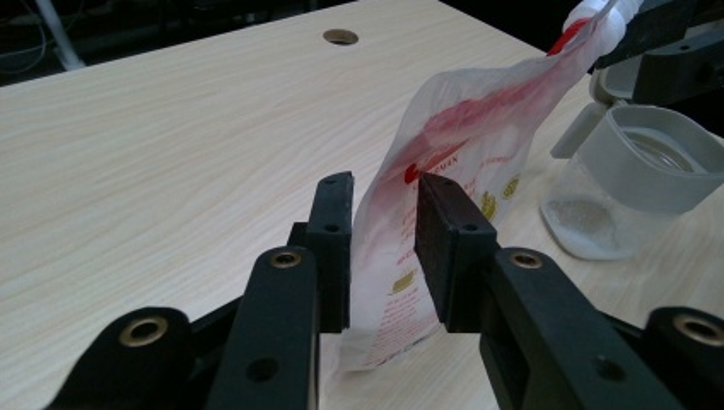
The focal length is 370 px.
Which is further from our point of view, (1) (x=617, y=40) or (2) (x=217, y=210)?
(2) (x=217, y=210)

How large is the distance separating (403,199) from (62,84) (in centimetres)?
41.8

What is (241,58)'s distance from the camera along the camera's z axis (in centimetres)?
44.3

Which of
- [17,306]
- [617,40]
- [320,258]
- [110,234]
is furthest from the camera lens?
[110,234]

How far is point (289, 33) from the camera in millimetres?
500

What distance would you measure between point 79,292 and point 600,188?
1.188ft

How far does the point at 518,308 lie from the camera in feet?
0.205

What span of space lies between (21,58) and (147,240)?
167.2 cm

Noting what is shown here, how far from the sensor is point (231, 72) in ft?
1.379

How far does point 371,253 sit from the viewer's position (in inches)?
4.84

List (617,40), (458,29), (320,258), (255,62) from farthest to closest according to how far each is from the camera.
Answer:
(458,29) > (255,62) > (617,40) > (320,258)

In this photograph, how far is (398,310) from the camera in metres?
0.161

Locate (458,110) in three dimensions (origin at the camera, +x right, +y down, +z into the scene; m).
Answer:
(0.026, -0.026, 0.101)

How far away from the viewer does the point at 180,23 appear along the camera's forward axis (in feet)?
3.432

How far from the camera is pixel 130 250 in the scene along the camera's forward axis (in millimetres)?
259

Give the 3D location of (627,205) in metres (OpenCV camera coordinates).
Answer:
(0.187, 0.000, 0.260)

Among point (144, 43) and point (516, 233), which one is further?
point (144, 43)

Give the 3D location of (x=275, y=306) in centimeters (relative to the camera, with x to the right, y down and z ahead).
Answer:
(-1.4, 1.7, 6.1)

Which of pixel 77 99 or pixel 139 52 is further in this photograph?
pixel 139 52

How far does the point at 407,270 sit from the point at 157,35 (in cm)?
191.0

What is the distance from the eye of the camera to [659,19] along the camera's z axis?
17.0 centimetres

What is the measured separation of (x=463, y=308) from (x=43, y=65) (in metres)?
1.854

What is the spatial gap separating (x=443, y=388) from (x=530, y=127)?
0.544 ft
